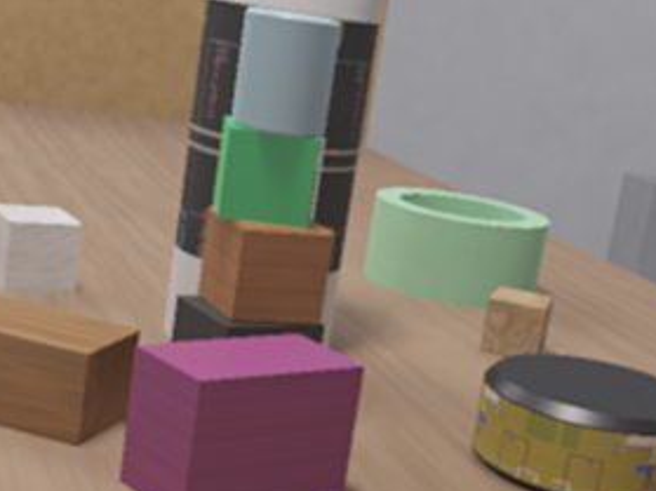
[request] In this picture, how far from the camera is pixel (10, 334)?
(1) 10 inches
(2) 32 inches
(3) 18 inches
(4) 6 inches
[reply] 3
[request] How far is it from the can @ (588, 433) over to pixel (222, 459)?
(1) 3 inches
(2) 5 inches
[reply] 2
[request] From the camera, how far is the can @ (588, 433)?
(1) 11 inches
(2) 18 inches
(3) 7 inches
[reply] 2
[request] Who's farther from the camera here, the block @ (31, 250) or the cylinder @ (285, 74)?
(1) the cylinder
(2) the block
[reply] 2
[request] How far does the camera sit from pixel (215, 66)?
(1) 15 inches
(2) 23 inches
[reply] 2
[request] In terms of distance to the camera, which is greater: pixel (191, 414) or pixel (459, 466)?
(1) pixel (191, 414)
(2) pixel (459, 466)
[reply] 2
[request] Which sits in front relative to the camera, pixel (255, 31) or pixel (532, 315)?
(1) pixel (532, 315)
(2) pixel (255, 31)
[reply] 2
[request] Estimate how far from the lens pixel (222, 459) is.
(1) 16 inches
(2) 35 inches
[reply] 1
